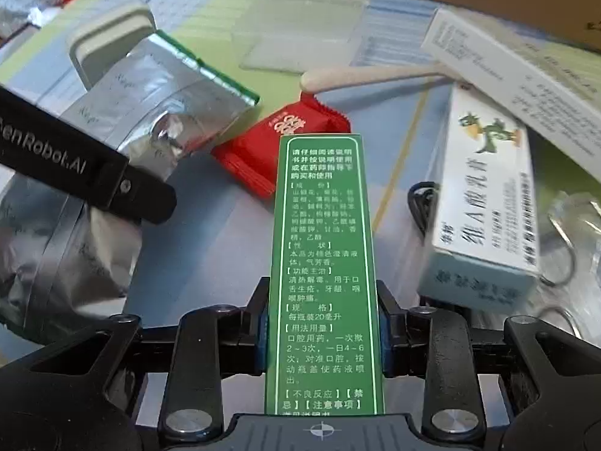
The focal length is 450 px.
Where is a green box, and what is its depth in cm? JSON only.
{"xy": [323, 367], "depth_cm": 9.7}
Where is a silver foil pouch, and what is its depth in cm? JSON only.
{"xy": [48, 263], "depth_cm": 14.8}
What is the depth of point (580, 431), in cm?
4.9
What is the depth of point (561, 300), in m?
0.15
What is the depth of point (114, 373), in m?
0.07
